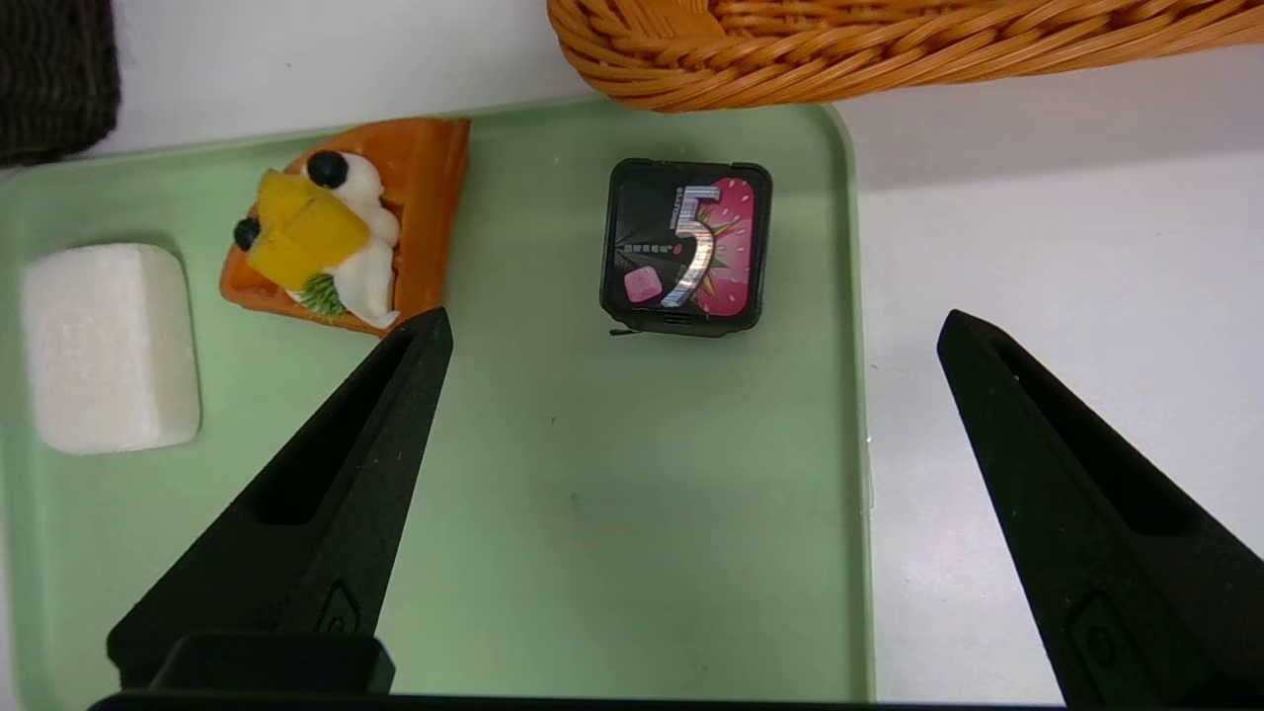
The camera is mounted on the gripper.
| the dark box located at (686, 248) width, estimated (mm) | 42 |
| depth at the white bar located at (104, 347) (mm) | 264 |
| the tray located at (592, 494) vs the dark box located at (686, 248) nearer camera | dark box |
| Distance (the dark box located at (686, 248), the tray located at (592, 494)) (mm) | 128 |
